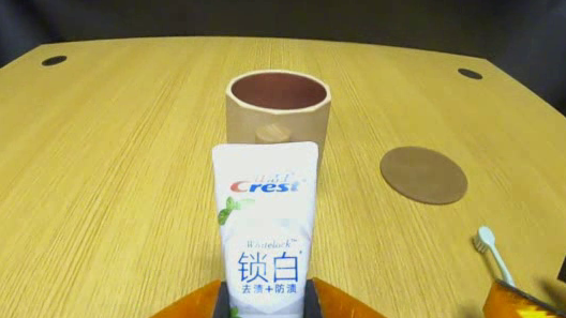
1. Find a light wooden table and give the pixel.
(15, 206)
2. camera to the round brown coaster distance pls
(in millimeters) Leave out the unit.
315
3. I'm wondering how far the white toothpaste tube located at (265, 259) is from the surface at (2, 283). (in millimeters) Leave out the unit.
211
